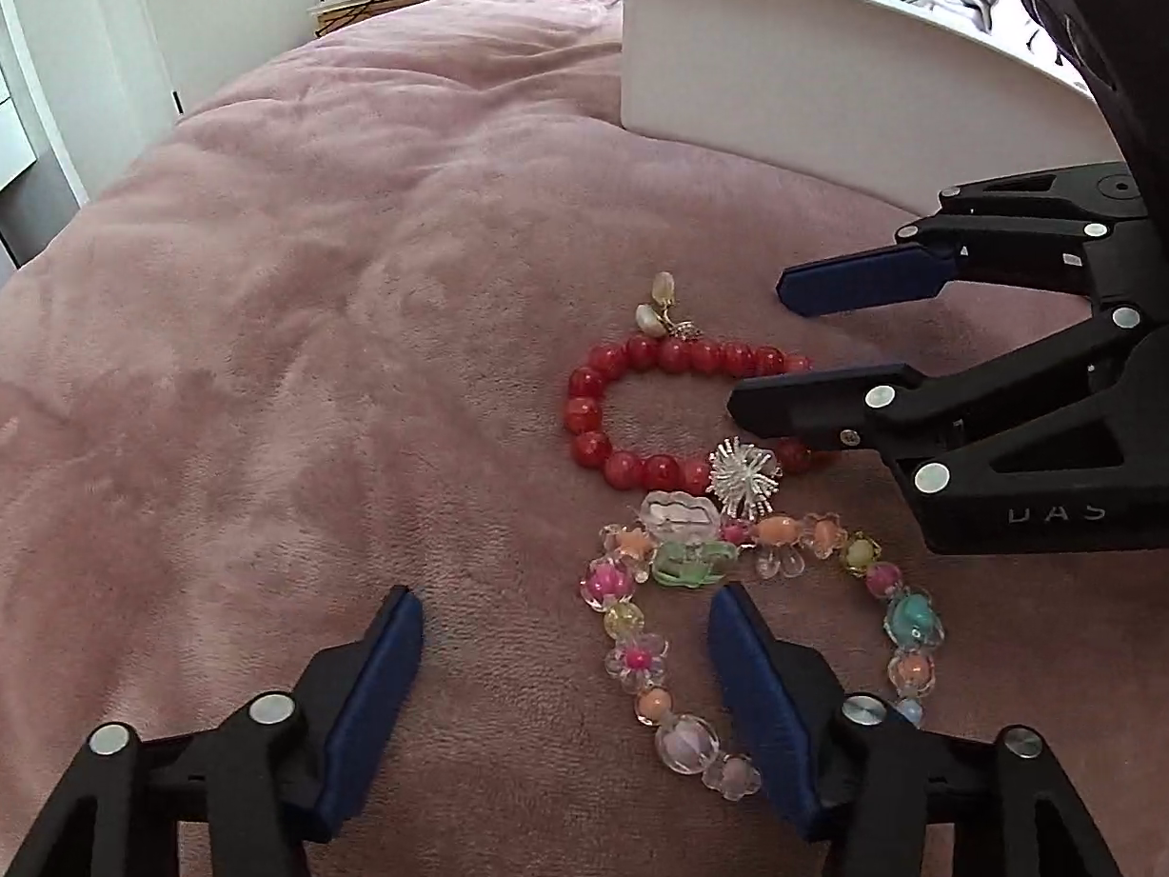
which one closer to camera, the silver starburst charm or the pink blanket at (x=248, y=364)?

silver starburst charm

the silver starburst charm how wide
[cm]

1.7

